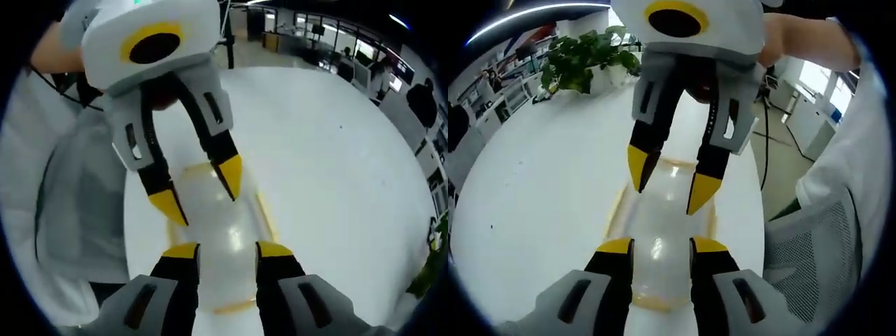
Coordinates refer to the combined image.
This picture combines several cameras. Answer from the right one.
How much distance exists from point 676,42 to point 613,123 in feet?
1.095

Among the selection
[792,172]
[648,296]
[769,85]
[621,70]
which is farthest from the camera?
[769,85]

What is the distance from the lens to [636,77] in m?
0.599

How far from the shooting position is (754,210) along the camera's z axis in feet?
0.777

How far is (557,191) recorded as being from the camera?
0.233 metres

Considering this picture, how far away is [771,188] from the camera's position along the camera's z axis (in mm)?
1202

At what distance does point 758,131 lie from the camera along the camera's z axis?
1.721 metres

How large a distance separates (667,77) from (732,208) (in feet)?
0.755

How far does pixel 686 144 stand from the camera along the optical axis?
32.5cm

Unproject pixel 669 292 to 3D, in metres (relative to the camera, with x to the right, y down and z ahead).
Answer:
(0.002, 0.170, 0.153)

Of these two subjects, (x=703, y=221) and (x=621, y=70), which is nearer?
(x=703, y=221)

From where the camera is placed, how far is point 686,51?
77mm

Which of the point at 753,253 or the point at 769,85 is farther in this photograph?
the point at 769,85

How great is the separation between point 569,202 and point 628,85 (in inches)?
20.31

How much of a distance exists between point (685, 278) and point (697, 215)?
105 millimetres

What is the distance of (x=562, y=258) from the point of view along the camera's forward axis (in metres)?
0.160

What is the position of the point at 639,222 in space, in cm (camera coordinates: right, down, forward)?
(-4.4, 8.2, 21.6)

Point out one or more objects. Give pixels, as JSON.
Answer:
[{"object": "clear container", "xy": [658, 252]}, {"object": "white table", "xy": [539, 182]}]
